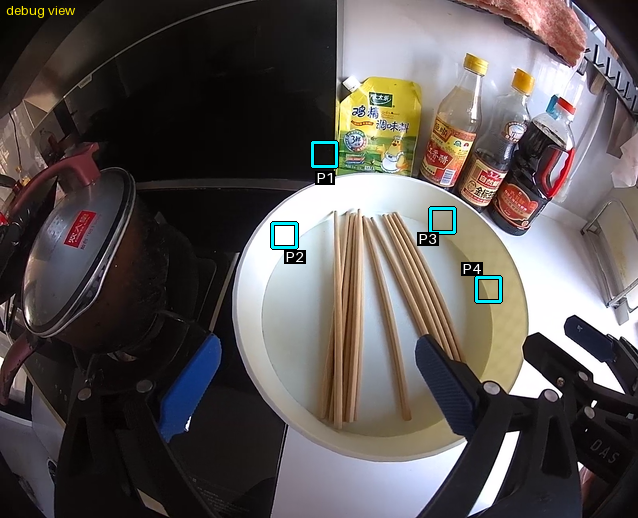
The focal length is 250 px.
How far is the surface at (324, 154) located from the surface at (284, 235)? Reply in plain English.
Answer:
Around 0.146 m, point to point.
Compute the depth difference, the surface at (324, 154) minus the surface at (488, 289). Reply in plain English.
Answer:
0.076 m, approximately.
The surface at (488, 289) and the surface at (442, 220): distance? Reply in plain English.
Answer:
That's roughly 0.108 m.
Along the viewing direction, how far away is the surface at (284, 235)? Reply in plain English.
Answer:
Roughly 0.266 m.
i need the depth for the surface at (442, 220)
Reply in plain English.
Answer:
I'd estimate 0.283 m.
